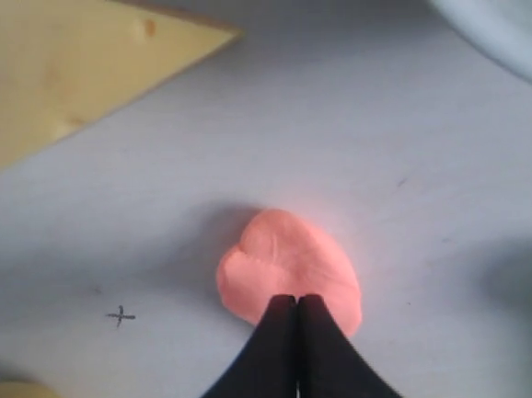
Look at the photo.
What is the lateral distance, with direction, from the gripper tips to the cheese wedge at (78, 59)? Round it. It's 0.05 metres left.
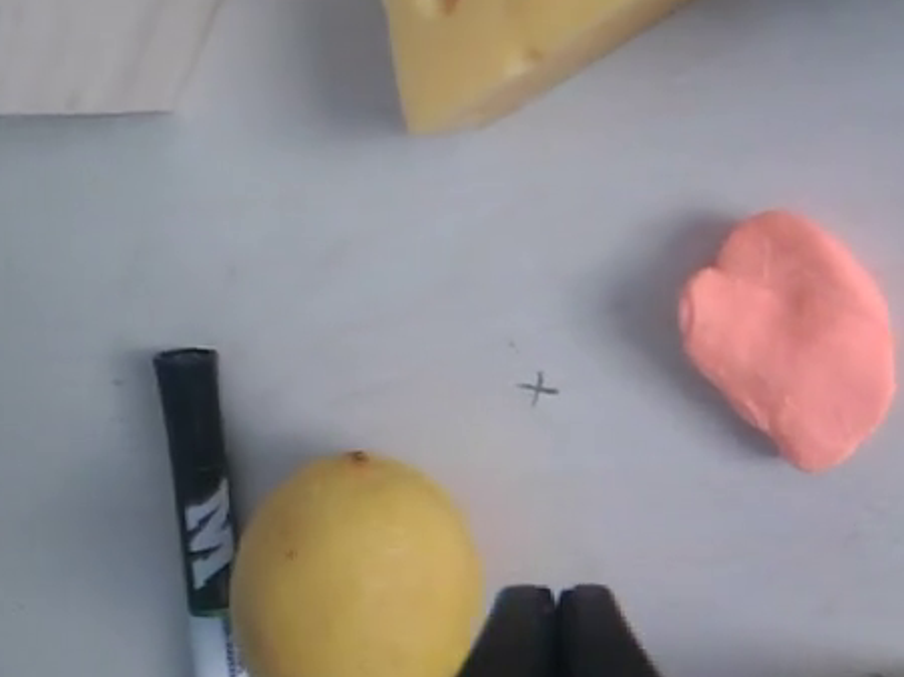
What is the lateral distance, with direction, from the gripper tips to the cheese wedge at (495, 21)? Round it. It's 0.01 metres left.
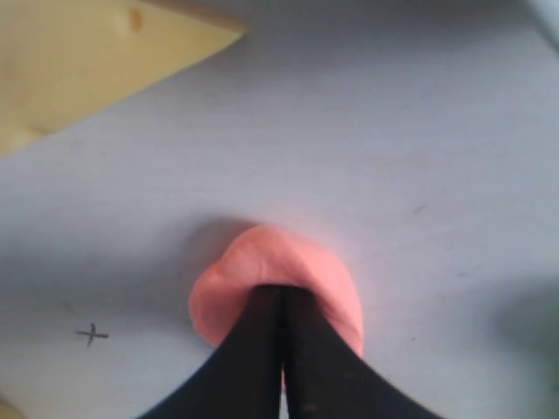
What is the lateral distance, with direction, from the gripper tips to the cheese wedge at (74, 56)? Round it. It's 0.04 metres left.
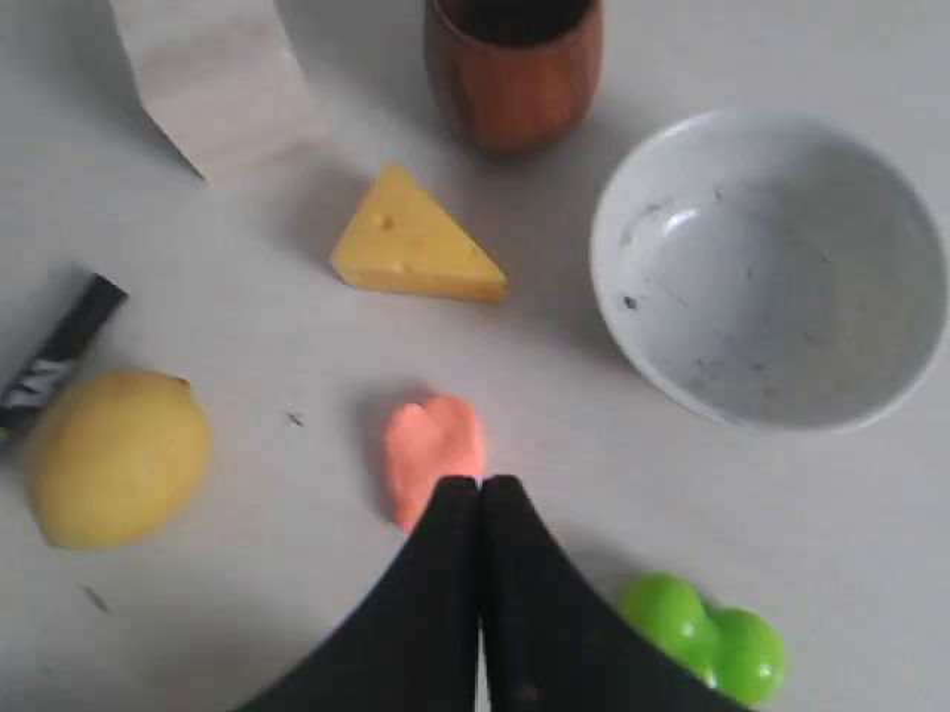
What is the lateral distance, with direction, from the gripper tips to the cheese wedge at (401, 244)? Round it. It's 0.03 metres left.
